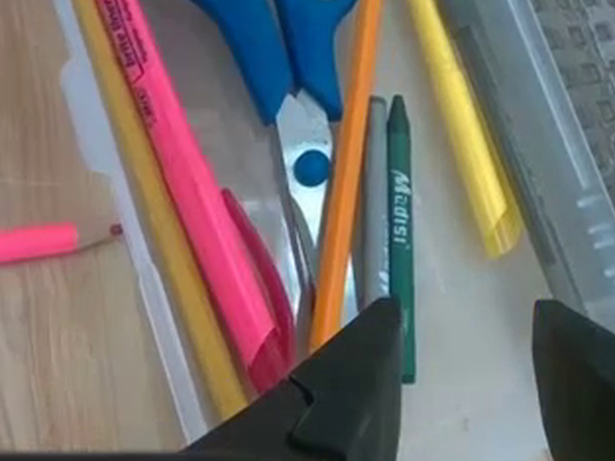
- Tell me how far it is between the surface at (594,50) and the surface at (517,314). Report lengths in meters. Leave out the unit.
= 0.126
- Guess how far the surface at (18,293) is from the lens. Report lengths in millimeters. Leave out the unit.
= 163
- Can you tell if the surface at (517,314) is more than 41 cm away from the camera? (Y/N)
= N
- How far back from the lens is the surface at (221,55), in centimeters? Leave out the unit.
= 19.1
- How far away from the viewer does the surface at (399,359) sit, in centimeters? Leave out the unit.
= 9.2
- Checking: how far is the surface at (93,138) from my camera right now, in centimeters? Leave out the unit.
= 14.2
